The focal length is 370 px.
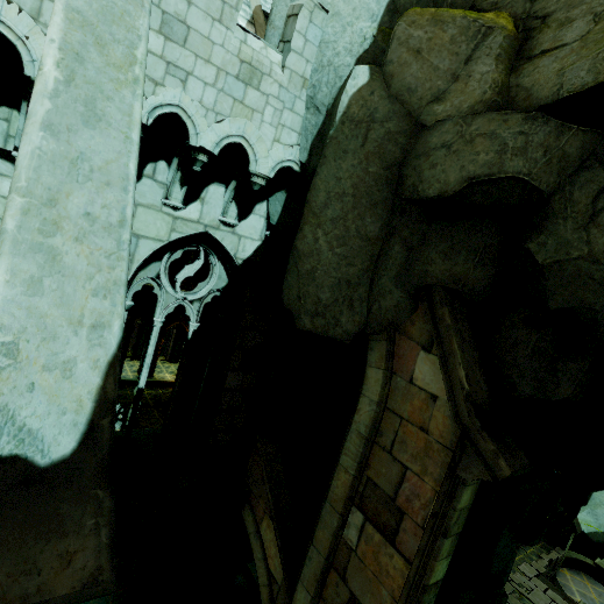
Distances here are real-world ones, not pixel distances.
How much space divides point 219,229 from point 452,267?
15.4 feet

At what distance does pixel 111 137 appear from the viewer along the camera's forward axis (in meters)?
3.26

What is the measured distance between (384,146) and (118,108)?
4429mm

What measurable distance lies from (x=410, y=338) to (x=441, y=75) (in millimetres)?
4428

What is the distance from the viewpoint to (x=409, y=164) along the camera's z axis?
622 cm

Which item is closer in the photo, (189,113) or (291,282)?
(189,113)

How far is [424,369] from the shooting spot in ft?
21.2

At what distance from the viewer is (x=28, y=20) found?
4607 millimetres

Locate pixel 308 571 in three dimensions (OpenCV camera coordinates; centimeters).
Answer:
(13, 540, 770)

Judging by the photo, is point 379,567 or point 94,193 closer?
point 94,193

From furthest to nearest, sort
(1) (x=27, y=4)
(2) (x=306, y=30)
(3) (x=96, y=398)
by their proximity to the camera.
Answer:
(2) (x=306, y=30), (1) (x=27, y=4), (3) (x=96, y=398)

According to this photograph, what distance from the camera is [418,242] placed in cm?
643

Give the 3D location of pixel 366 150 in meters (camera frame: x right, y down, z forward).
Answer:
(1.11, -2.67, 6.48)

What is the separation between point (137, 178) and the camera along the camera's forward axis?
6.71m

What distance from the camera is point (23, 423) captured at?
7.44 feet

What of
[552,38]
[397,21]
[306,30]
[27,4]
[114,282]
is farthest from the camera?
[306,30]

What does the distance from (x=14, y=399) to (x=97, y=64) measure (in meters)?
3.10

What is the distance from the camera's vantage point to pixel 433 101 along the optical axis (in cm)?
618

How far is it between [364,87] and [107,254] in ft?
18.0

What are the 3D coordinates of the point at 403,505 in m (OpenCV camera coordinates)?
(1.67, 3.38, 6.41)

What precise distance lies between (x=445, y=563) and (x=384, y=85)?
7978 millimetres

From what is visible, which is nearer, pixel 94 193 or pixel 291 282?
pixel 94 193

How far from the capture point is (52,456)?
2294 mm
